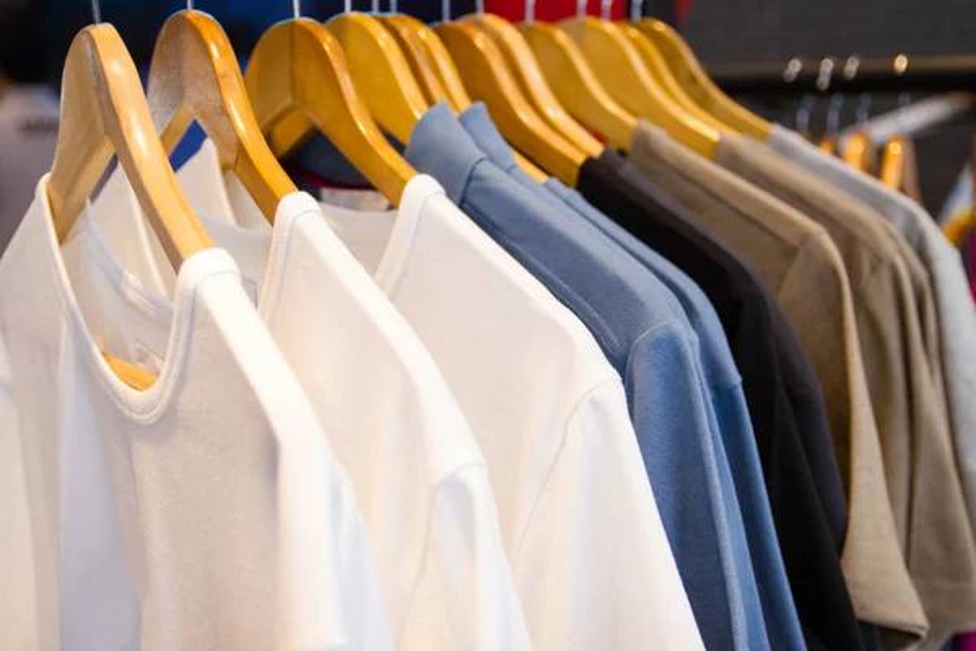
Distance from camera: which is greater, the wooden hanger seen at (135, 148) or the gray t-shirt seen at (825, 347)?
The gray t-shirt
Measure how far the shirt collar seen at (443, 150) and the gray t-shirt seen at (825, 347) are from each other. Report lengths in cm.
32.0 centimeters
